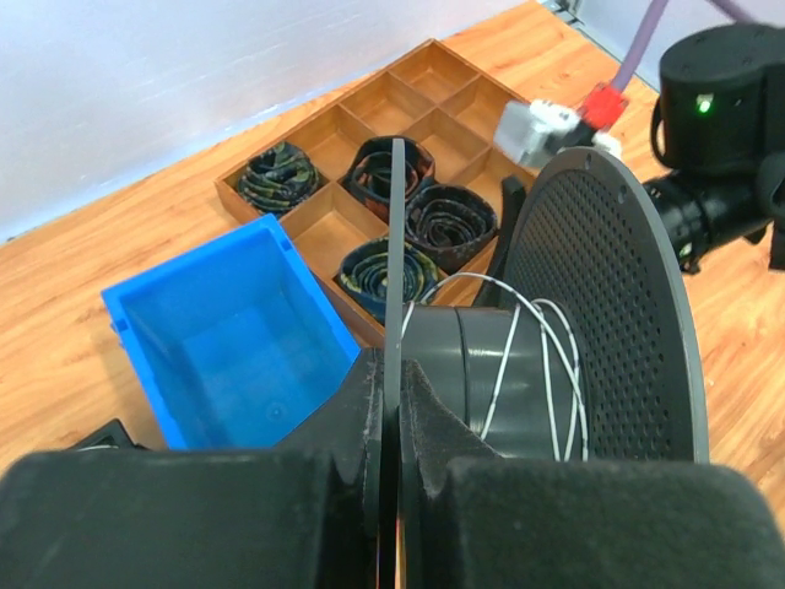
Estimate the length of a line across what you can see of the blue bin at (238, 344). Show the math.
Physical size ≈ 14.8 cm
Opposite edges: (144, 388), (327, 303)
Size in pixels = √((327 − 144)² + (388 − 303)²) = 202 px
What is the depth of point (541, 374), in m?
0.17
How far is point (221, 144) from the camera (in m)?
0.64
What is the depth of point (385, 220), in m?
0.54
